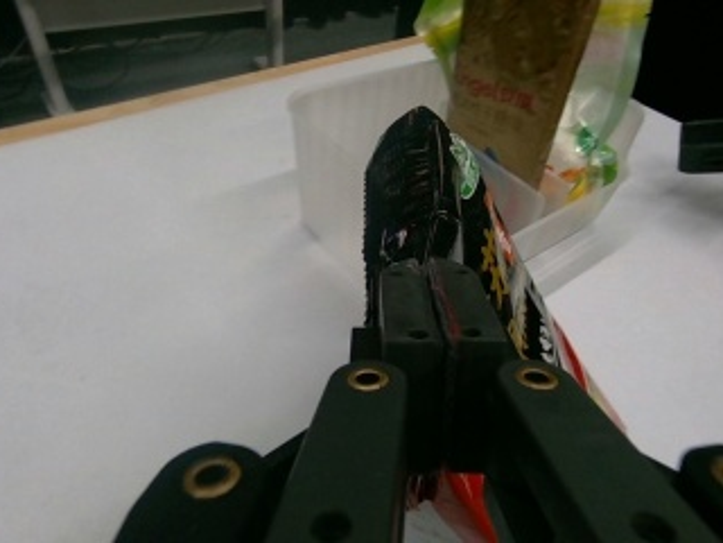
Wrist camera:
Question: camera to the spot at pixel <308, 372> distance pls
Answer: Approximately 27.2 centimetres.

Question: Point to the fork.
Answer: Not visible.

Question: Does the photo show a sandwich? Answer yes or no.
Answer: No.

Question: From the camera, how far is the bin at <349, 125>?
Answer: Approximately 34.1 centimetres.

